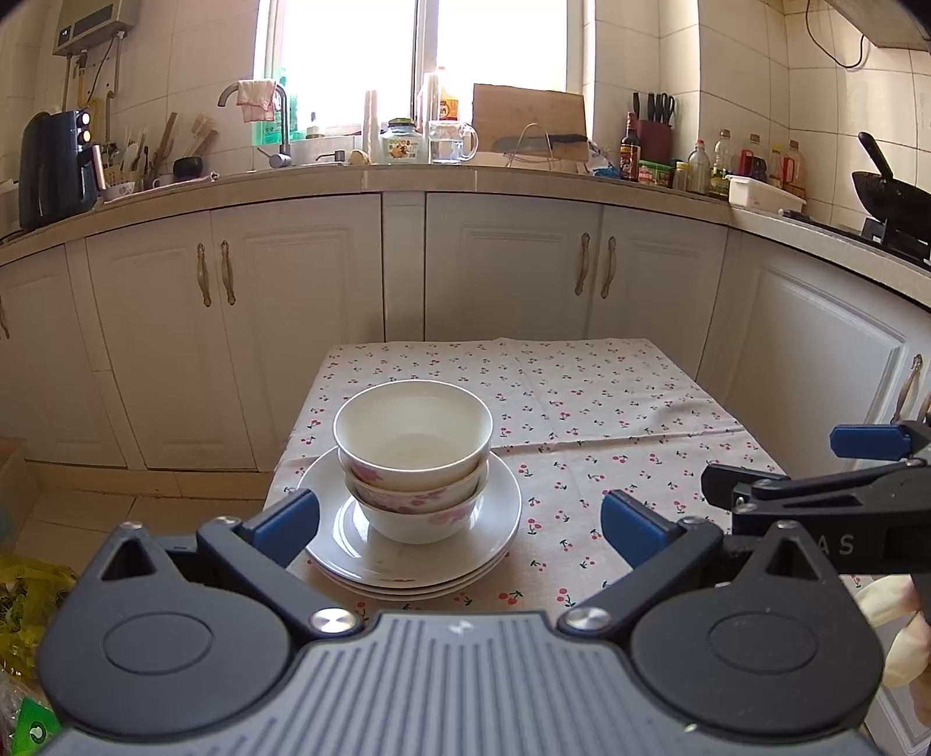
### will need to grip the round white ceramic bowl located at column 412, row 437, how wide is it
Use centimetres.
10.8 cm

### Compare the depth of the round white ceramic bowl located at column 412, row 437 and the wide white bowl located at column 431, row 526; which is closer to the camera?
The wide white bowl

